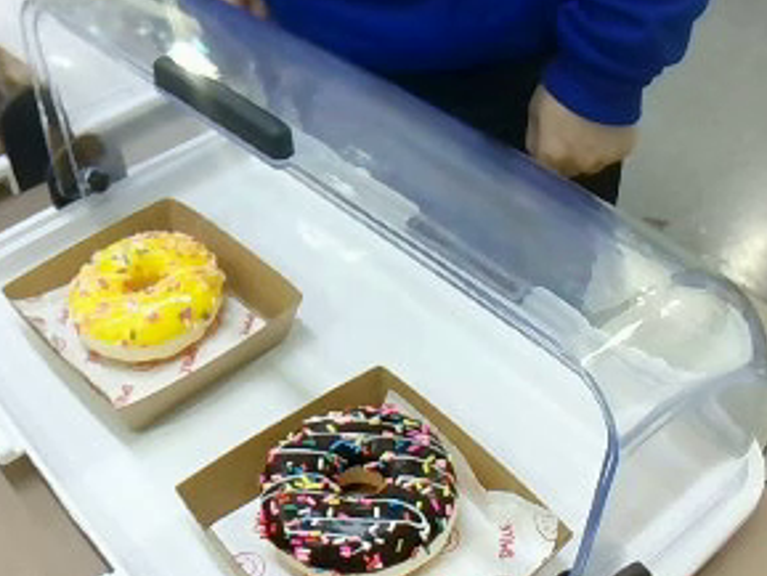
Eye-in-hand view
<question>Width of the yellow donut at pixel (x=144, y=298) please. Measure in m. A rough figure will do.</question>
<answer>0.09 m</answer>
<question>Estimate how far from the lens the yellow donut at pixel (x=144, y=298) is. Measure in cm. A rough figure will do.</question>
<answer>55 cm</answer>
